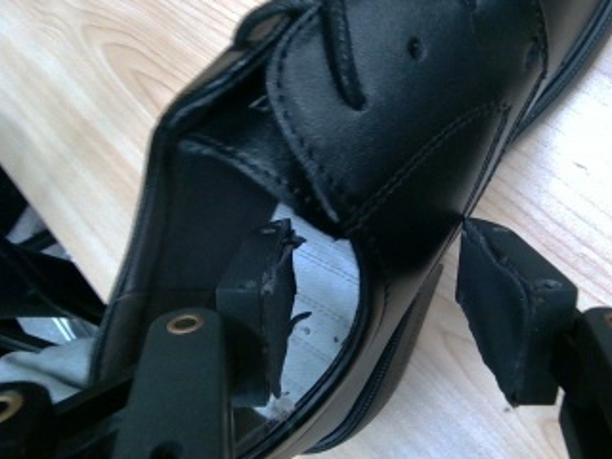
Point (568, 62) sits 131 millimeters from the camera.
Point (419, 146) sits 89 millimeters from the camera.
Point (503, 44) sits 95 millimeters from the camera.
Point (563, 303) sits 65 millimeters from the camera.
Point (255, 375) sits 77 millimeters from the camera.
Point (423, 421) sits 165 millimeters from the camera.
